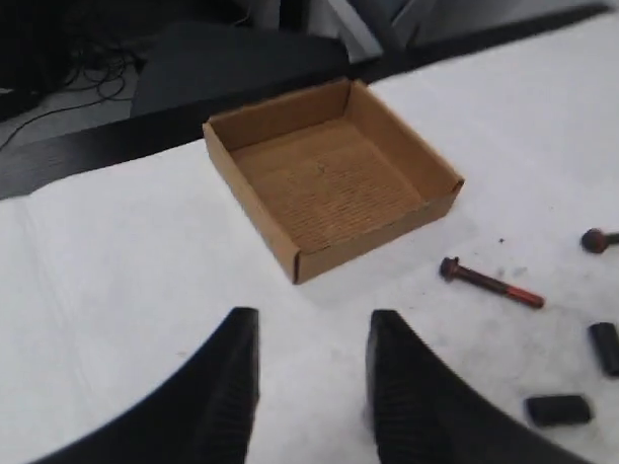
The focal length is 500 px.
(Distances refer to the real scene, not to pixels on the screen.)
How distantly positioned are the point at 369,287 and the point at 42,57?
5.073ft

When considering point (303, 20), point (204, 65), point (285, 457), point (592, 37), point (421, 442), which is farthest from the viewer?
point (303, 20)

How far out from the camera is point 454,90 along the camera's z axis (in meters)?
0.529

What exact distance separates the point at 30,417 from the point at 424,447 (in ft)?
0.961

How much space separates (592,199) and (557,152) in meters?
0.060

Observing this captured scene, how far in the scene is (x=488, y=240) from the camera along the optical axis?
40.4 cm

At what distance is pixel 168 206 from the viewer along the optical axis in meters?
0.397

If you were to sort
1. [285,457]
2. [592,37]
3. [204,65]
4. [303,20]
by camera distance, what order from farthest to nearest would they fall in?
[303,20] → [204,65] → [592,37] → [285,457]

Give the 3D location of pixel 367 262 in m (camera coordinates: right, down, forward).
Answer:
(0.044, 0.023, 0.380)

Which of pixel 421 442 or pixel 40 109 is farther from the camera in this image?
pixel 40 109

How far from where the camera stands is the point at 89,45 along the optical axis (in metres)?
1.681

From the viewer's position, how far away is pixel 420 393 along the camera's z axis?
8.1 cm

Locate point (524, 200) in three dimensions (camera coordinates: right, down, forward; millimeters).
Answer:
(186, -28, 436)

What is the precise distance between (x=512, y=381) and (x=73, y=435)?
0.269 m

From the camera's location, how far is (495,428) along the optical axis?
0.072 m

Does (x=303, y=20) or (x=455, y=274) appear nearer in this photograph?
(x=455, y=274)

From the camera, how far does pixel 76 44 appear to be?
65.22 inches

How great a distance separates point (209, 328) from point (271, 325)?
41 millimetres

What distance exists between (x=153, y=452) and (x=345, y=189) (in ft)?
1.210

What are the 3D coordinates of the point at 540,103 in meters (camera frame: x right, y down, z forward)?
(0.244, -0.136, 0.529)

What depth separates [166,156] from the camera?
430 mm

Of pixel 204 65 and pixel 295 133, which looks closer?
pixel 295 133

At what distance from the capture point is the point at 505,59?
576 millimetres
